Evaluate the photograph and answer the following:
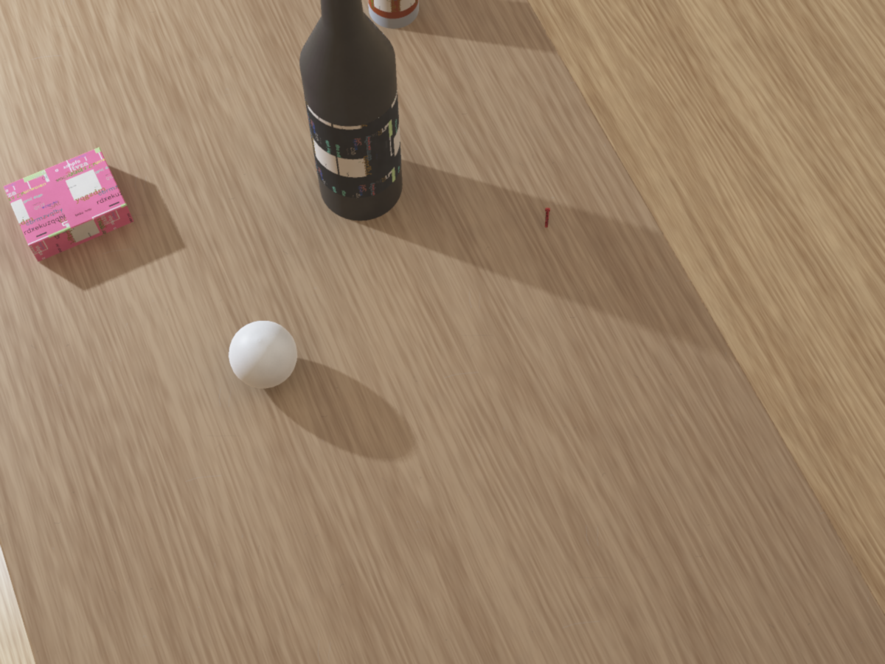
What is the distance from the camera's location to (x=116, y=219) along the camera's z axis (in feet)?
3.815

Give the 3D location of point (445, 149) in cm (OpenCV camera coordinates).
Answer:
(0.2, -17.0, 121.1)

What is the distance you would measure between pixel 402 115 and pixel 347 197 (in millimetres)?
128

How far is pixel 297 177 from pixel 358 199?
8.4cm

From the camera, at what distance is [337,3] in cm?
94.2

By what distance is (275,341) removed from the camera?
106.8cm

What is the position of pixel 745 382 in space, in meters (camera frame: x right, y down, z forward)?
(0.259, 0.043, 1.110)

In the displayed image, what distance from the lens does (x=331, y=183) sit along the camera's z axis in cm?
113.4

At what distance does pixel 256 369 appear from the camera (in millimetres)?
1065

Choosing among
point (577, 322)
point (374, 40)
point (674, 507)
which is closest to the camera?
point (374, 40)

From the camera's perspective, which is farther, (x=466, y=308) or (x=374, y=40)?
(x=466, y=308)

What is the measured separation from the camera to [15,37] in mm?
1267

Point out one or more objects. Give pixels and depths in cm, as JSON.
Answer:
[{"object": "box", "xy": [68, 204], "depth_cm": 115.2}]

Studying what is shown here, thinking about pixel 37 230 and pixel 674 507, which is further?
pixel 37 230

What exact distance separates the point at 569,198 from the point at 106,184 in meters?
0.417

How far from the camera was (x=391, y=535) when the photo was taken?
1053 mm

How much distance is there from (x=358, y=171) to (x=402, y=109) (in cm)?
15.1

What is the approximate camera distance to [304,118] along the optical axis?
4.023ft
